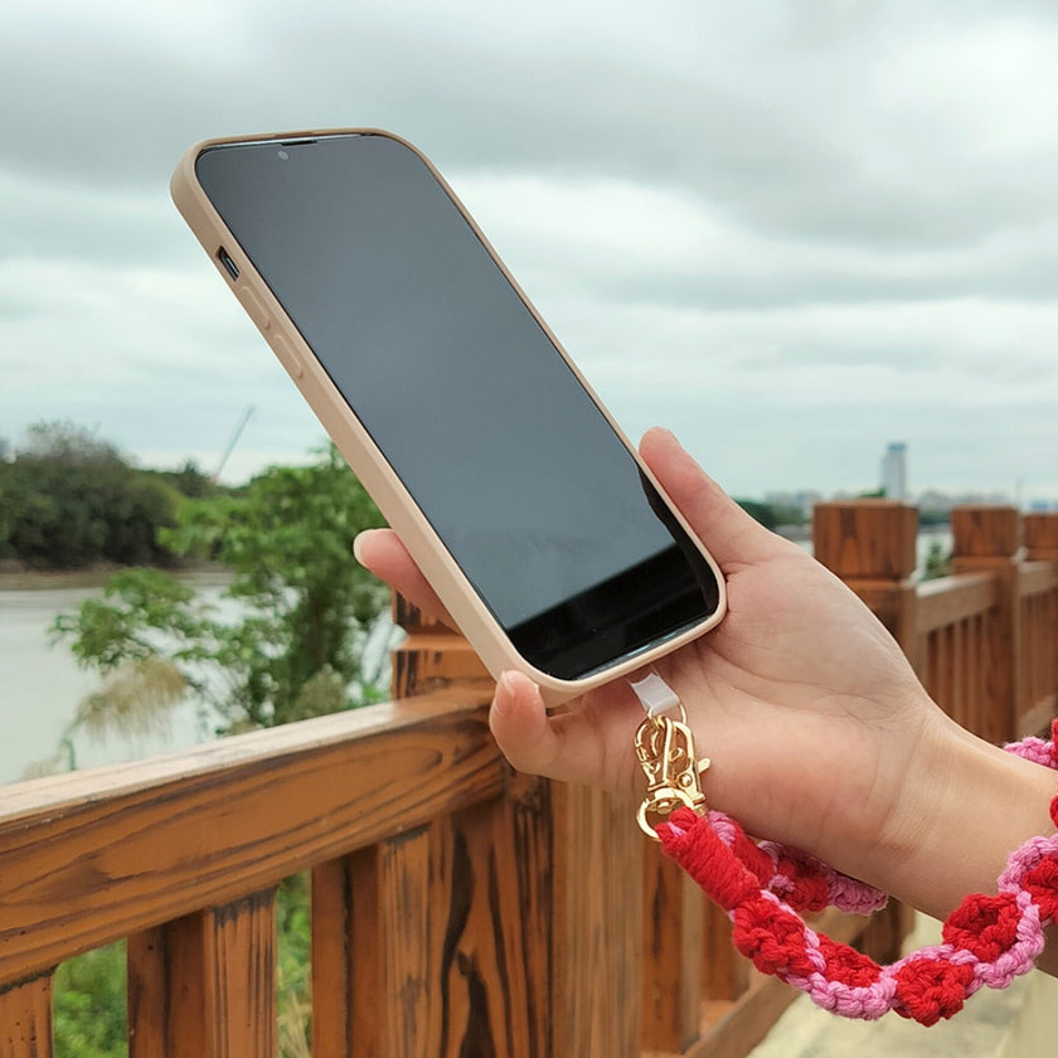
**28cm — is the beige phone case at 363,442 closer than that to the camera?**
No

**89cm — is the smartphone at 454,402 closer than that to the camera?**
Yes

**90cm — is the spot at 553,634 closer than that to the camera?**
Yes

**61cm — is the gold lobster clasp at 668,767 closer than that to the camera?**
Yes

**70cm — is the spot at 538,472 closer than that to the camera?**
Yes

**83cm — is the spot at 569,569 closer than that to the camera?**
Yes

